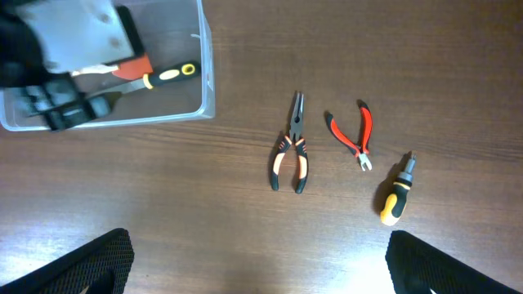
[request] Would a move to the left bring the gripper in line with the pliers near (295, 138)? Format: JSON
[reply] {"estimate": false}
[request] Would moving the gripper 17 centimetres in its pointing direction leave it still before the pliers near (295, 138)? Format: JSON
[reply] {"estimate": true}
